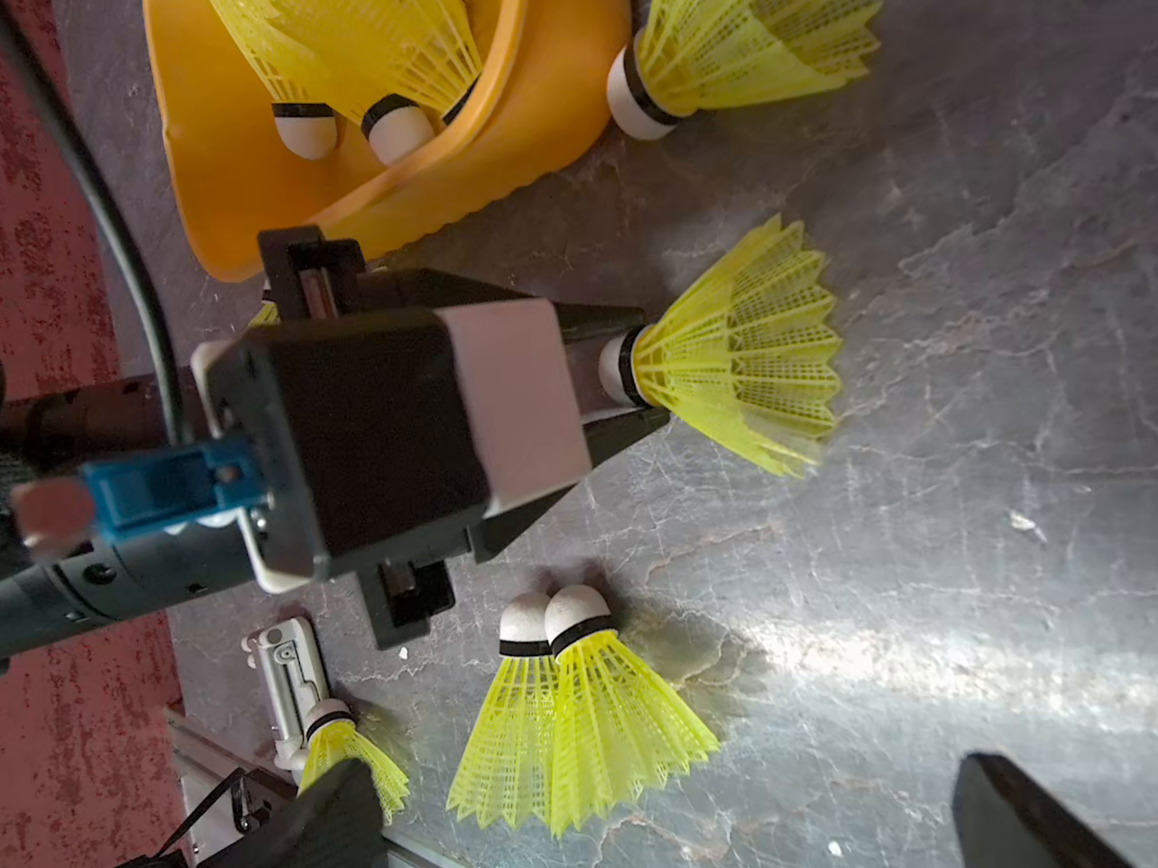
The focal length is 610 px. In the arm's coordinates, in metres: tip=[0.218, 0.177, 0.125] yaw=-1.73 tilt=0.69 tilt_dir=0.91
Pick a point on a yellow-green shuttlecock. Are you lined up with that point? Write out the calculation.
Yellow-green shuttlecock: at (732, 362)
Spot straight below the gripper: (888, 578)
Error right in the picture ≈ -0.040 m
Error up in the picture ≈ 0.061 m
Picture right, in the arm's axes = (cos(yaw), sin(yaw)) = (cos(-1.73), sin(-1.73)) = (-0.159, -0.987)
Picture up, in the arm's axes = (-sin(yaw), cos(yaw)) = (0.987, -0.159)
Move = error right * picture right + error up * picture up = -0.040 * (-0.159, -0.987) + 0.061 * (0.987, -0.159) = (0.067, 0.030) m
Goal = tip + move = (0.218, 0.177) + (0.067, 0.030) = (0.285, 0.207) m
Distance to move = sqrt(0.067^2 + 0.030^2) = 0.073 m
Lined up (within 0.02 m)? 0.073 >= 0.02, so no
